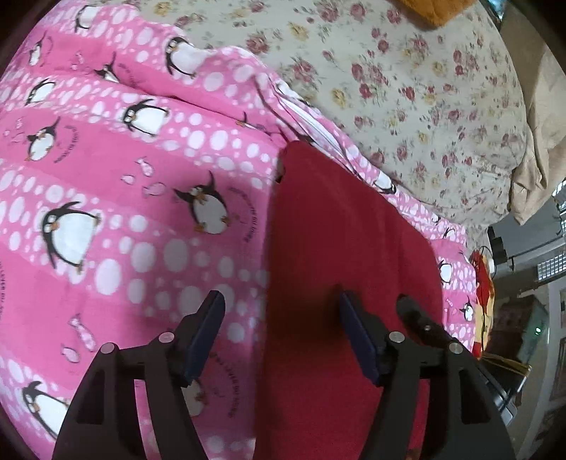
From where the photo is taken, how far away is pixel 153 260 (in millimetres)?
131

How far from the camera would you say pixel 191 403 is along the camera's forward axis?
0.101 meters

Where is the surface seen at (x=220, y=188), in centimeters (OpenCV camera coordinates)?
(-5.7, -4.4, 18.9)

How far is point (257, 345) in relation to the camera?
0.485ft

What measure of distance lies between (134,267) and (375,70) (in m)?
0.361

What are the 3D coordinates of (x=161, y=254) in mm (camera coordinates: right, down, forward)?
(-85, 12, 136)

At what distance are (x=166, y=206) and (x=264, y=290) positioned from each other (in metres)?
0.104

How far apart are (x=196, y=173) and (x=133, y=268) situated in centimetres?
10.3

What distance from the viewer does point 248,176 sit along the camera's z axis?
21.4 cm

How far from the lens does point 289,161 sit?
19.0cm

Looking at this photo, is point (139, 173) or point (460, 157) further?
point (460, 157)

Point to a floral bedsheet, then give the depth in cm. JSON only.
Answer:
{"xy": [407, 88], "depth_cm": 24.6}

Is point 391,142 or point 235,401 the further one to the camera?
point 391,142

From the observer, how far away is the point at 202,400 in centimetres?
10.5

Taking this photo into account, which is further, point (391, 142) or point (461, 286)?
point (461, 286)

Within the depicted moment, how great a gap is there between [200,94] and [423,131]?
34.7cm

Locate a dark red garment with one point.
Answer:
[340,247]

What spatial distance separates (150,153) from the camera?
160mm

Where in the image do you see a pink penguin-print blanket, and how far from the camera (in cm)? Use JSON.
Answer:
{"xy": [123, 184], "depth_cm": 13.6}

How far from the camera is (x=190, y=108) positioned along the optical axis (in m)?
0.191
